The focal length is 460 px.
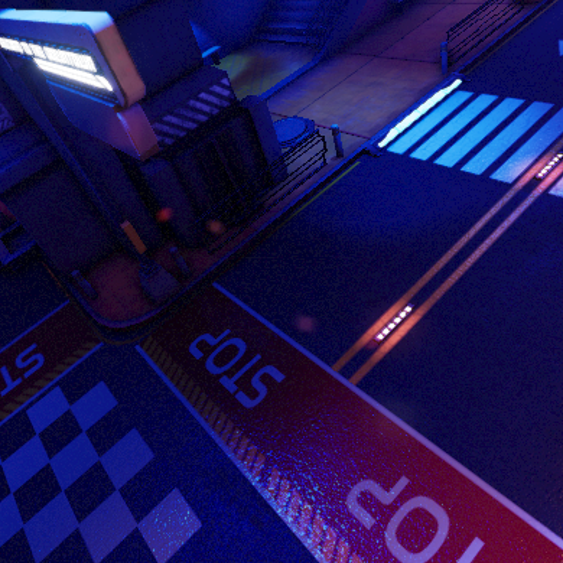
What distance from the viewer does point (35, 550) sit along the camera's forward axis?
28.5 ft

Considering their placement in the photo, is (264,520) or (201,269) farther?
(201,269)

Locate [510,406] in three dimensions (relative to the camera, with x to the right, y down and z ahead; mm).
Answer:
(3929, 2145, 8338)

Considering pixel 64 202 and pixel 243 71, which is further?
pixel 243 71

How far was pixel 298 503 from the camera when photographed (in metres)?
8.11

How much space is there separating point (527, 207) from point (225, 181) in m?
7.80

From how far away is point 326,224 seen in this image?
42.4 feet

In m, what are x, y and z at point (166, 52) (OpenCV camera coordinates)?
(-2.93, -5.79, 11.33)

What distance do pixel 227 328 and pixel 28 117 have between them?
7.66m

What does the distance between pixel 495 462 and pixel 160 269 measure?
27.7ft

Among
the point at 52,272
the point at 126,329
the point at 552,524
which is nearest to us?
the point at 552,524

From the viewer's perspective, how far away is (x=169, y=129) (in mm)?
11985

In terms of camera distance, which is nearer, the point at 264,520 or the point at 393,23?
the point at 264,520

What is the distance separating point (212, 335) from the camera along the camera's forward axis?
36.8 feet

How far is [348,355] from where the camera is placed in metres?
9.86

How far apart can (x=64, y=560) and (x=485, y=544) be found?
722 cm

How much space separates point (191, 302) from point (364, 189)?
5947 millimetres

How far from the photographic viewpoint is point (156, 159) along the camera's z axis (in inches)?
475

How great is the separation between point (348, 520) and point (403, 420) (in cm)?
198

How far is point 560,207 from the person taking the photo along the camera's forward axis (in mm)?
11153

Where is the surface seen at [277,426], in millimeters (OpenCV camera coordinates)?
(-104, 2831, 9170)

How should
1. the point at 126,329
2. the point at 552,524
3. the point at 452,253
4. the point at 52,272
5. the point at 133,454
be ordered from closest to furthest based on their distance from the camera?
the point at 552,524 < the point at 133,454 < the point at 452,253 < the point at 126,329 < the point at 52,272

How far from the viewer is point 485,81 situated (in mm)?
15810
